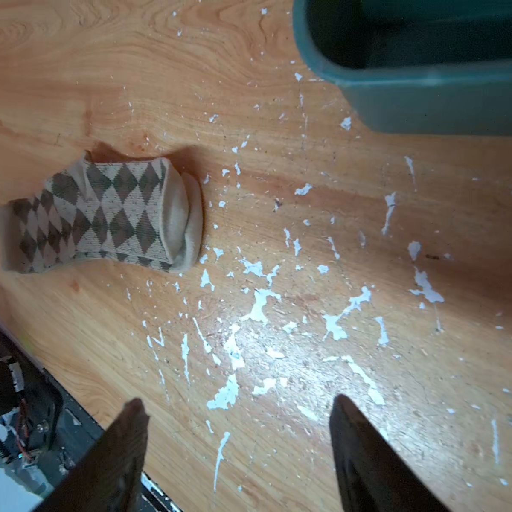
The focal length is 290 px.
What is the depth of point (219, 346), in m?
0.22
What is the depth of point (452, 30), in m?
0.15
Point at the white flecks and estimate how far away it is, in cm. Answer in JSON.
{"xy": [262, 310], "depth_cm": 20.5}
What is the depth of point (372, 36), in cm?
16.5
